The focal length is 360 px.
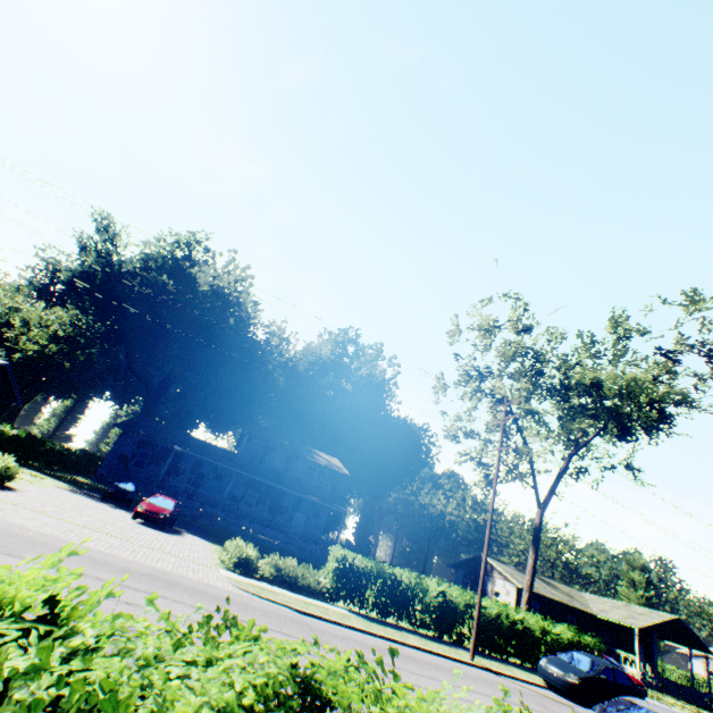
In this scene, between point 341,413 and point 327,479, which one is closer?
point 327,479

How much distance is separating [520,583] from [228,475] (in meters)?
31.0

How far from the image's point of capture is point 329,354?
67957mm

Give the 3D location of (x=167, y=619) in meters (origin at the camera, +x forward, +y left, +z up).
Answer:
(1.76, 0.92, -1.28)

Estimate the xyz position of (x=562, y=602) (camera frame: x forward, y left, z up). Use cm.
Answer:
(3693, -2109, -2525)

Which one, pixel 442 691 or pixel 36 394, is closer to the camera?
pixel 442 691

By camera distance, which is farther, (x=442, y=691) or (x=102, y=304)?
(x=102, y=304)

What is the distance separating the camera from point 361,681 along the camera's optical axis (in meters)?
1.99

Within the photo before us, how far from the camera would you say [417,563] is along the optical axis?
79.1 meters

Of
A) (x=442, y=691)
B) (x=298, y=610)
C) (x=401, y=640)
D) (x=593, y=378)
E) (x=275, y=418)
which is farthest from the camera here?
(x=275, y=418)

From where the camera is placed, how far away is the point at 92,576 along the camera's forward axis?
27.8ft

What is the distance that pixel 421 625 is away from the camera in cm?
1780

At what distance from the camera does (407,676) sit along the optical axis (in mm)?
9554

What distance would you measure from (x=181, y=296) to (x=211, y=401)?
15.2m

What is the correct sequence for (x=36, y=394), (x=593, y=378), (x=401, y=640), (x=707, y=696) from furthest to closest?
(x=36, y=394), (x=707, y=696), (x=593, y=378), (x=401, y=640)

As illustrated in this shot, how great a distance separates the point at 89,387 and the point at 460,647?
82.6 m

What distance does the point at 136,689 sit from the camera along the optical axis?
43.1 inches

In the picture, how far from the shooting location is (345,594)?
53.9 ft

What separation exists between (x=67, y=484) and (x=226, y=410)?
2300 centimetres

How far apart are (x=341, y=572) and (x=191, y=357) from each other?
3949cm

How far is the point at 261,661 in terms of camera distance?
1601 mm

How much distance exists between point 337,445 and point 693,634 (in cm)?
4461

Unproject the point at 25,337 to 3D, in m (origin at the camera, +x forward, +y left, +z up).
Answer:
(51.05, 46.33, 2.47)
